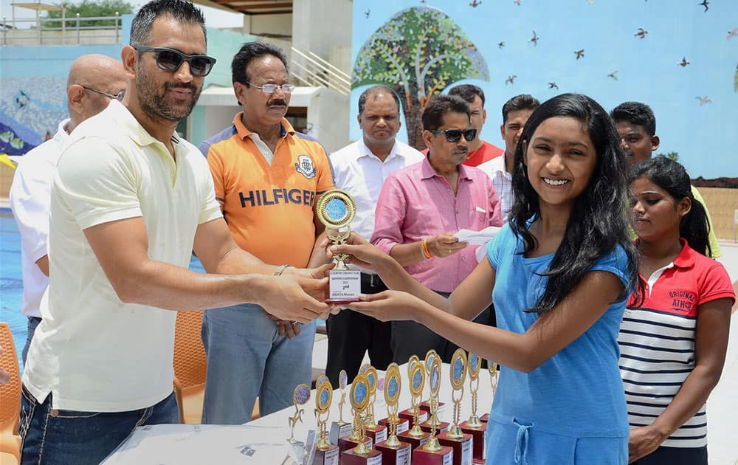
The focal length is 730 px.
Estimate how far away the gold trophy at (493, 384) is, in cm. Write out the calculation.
Opposite edges: (492, 362), (486, 422)
Actual span ≈ 21.3 cm
Span in pixels = √((492 − 486)² + (422 − 362)²) = 60 px
Distance from the camera = focal length × actual span ÷ span in pixels = 730 × 21.3 ÷ 60 = 259.1 cm
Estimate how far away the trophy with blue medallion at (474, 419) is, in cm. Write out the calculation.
Opposite edges: (473, 354), (473, 464)
Actual span ≈ 33.8 cm
Span in pixels = 464 − 354 = 110 px
Distance from the camera = focal length × actual span ÷ span in pixels = 730 × 33.8 ÷ 110 = 224.3 cm
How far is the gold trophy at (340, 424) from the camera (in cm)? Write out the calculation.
Opposite edges: (344, 371), (332, 444)
Actual span ≈ 20.6 cm
Span in pixels = √((344 − 332)² + (444 − 371)²) = 74 px
Distance from the camera = focal length × actual span ÷ span in pixels = 730 × 20.6 ÷ 74 = 203.2 cm
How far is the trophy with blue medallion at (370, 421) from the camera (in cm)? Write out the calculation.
Opposite edges: (370, 366), (376, 443)
Actual span ≈ 22.8 cm
Span in pixels = √((376 − 370)² + (443 − 366)²) = 77 px
Distance from the camera = focal length × actual span ÷ span in pixels = 730 × 22.8 ÷ 77 = 216.2 cm
